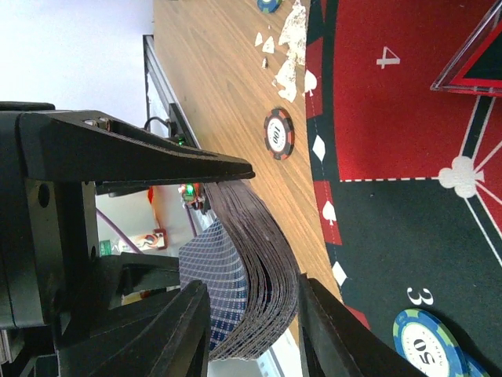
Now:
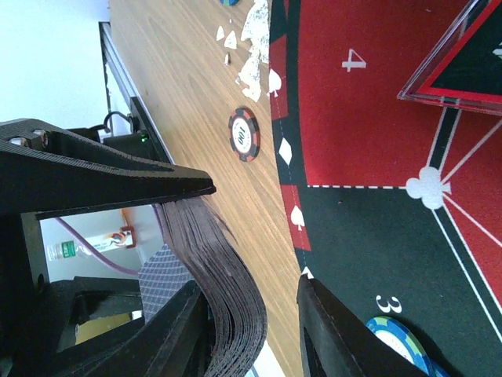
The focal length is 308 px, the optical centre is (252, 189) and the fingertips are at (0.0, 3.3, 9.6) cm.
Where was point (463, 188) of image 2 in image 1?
[496, 176]
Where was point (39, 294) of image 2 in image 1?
[92, 263]
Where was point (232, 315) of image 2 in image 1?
[269, 277]
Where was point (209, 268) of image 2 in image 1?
[247, 230]
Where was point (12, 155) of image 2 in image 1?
[87, 130]
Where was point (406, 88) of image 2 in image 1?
[439, 80]
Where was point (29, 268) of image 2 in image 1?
[85, 235]
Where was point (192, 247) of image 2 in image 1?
[232, 211]
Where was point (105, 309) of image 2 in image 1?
[147, 282]
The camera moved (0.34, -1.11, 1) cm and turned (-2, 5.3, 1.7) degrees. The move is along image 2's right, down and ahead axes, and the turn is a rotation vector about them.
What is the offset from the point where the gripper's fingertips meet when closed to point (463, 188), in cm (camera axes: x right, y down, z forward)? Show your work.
Match in image 1: (496, 176)
Lens distortion: small
With the camera's turn undone = (496, 176) rotated by (2, -5.3, -1.7) degrees = (453, 160)
Parallax in y = 160 - 188 = -28 px
Pixels from centre = 160 - 189 = -29 px
Depth = (focal length * move down - pixels from centre * move ahead) / parallax = (308 * (-1.11) - (-29) * 1) / (-28) = (-341.88 - (-29)) / (-28) = -312.88 / (-28) = 11.2 cm
Right of the camera = (x - centre x) * depth / focal length = (463 - 252) * 11.2 / 308 = 7.7 cm
Down from the camera = (y - centre y) * depth / focal length = (188 - 189) * 11.2 / 308 = 0.0 cm
From the fingertips = (right, down, depth) - fingertips = (7.7, 0.0, 11.2) - (0.0, 3.3, 9.6) = (7.7, -3.3, 1.6) cm
If I closed now, would that point be between the fingertips? no
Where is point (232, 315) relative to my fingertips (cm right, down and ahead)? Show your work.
Match in image 1: (269, 277)
Lens distortion: small
With the camera's turn undone = (269, 277) rotated by (2, -5.3, -1.7) degrees = (243, 265)
Parallax in y = 265 - 315 = -50 px
Pixels from centre = 265 - 189 = 76 px
Depth = (focal length * move down - pixels from centre * move ahead) / parallax = (308 * (-1.11) - 76 * 1) / (-50) = (-341.88 - 76) / (-50) = -417.88 / (-50) = 8.4 cm
Right of the camera = (x - centre x) * depth / focal length = (232 - 252) * 8.4 / 308 = -0.5 cm
Down from the camera = (y - centre y) * depth / focal length = (315 - 189) * 8.4 / 308 = 3.4 cm
From the fingertips = (right, down, depth) - fingertips = (-0.5, 3.4, 8.4) - (0.0, 3.3, 9.6) = (-0.5, 0.1, -1.2) cm
If I closed now, would that point be between the fingertips? yes
